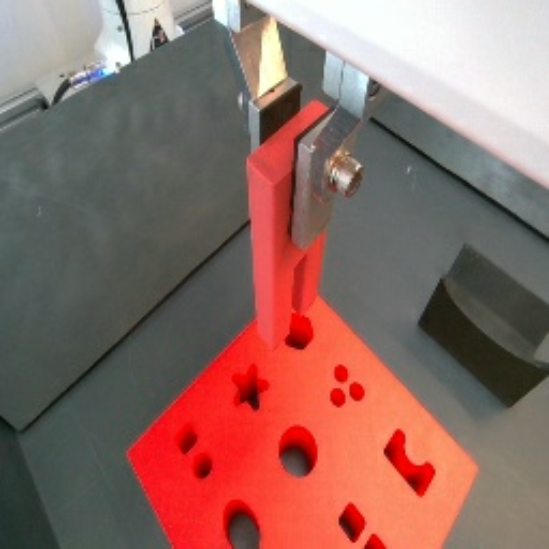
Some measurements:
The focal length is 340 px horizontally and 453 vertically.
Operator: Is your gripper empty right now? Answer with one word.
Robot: No
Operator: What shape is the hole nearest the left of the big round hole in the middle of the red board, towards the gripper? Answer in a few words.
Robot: A five-pointed star shape.
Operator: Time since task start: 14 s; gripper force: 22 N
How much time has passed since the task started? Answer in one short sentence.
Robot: 14 s have passed since the task started.
Operator: How far does the camera sit from the flat red block at (236, 440)? Answer in millimetres. A rough figure will do. Return JSON.
Robot: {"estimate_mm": 312}
Operator: Could you work out the distance between the flat red block at (236, 440) and point (528, 440)? Answer in millimetres. A rough figure will do. Return JSON.
Robot: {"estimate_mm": 316}
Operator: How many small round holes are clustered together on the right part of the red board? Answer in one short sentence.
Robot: There are three small round holes clustered together.
